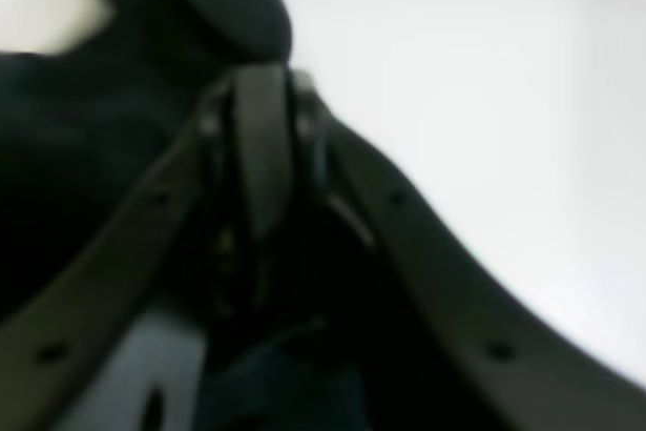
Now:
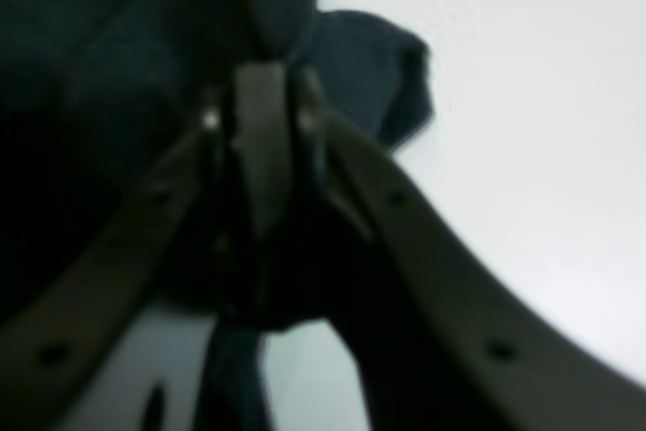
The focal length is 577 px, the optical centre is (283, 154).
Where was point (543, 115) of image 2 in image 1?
hidden
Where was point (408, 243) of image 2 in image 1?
on the gripper
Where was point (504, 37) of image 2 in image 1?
hidden
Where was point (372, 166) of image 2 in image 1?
on the gripper
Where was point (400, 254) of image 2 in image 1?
on the gripper
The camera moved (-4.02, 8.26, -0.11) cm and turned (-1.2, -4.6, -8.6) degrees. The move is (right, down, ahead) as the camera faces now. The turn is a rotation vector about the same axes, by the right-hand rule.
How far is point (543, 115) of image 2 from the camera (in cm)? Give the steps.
Match in image 1: hidden, so can't triangulate
Depth by eye ~ 22.7 cm
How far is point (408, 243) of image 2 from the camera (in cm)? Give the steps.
Match in image 1: it moves with the camera, so can't triangulate
Depth by eye ~ 7.5 cm
